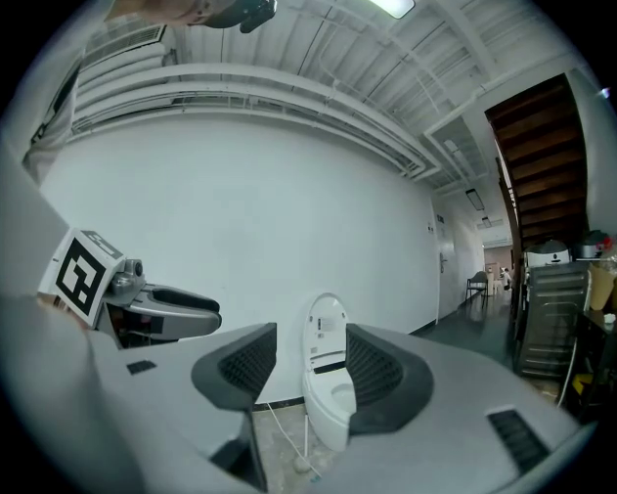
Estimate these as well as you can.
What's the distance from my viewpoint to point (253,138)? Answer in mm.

1085 millimeters

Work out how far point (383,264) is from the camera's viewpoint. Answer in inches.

54 inches

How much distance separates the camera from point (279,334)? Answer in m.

0.94 meters

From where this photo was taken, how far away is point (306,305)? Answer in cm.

104 centimeters

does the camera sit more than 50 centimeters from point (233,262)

yes

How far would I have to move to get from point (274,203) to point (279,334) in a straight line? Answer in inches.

37 inches

